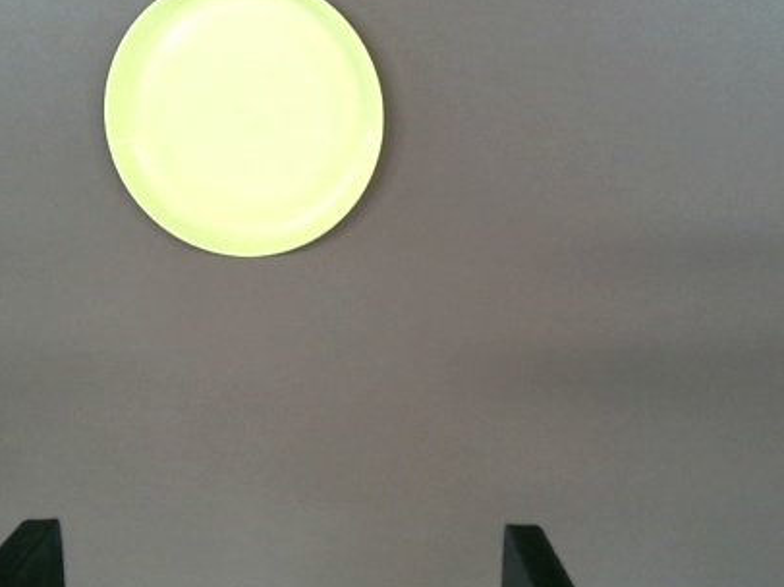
**Question:** Sideways move to line up with the yellow plate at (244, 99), please. I need it in metres.
**Answer:** Something like 0.050 metres left.

**Question:** By how much should the gripper move forward to bring its tips level with the yellow plate (metres)?
**Answer:** Around 0.354 metres forward.

**Question:** vertical gripper-frame offset to the yellow plate (metres)?
**Answer:** Move 0.135 metres up.

